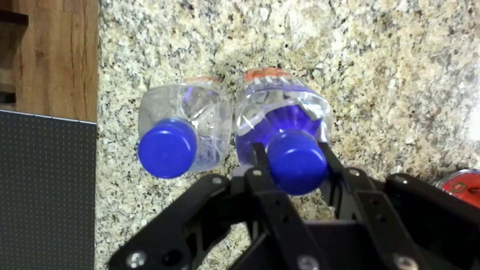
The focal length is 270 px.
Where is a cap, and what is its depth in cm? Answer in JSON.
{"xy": [167, 145], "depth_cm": 13.7}
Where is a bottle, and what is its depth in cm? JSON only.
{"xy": [185, 110], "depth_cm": 16.6}
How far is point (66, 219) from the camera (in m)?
1.313
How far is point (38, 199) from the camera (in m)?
1.284
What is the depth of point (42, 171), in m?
1.250
